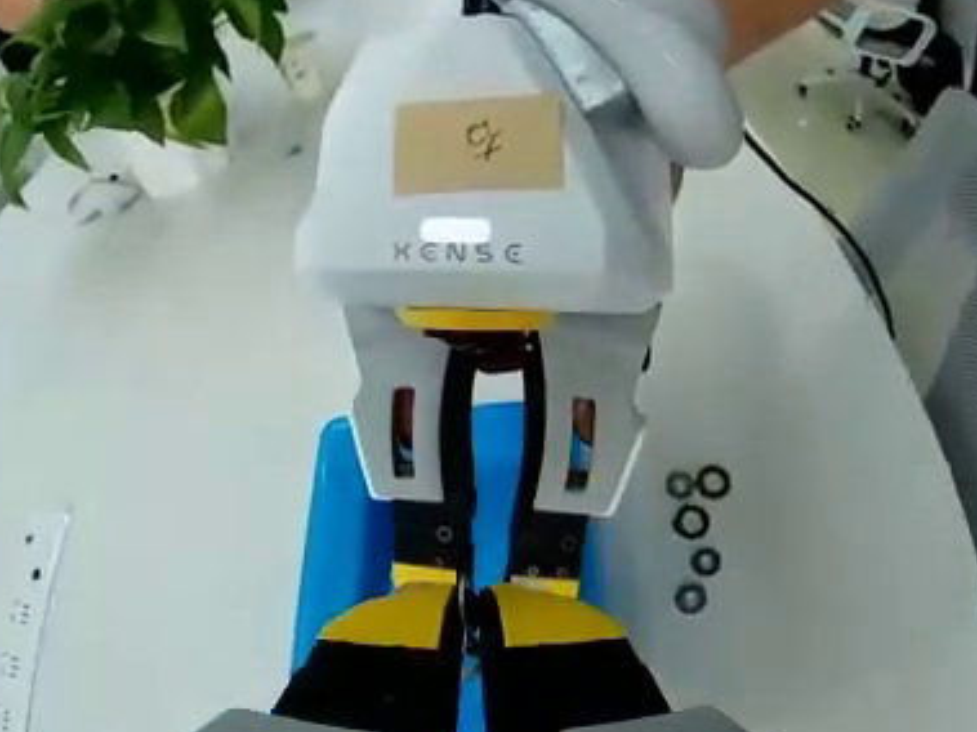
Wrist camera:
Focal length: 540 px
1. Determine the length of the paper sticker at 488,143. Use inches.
It's 1.0 in long.
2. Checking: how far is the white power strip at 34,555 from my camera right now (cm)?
Roughly 27.5 cm.
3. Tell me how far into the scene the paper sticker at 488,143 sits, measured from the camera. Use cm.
Around 7.6 cm.
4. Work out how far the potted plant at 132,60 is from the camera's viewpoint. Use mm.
The depth is 376 mm.
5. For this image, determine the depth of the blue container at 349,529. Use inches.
The blue container at 349,529 sits about 9.7 in away.
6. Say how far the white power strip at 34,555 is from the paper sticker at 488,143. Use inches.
approx 16.3 in
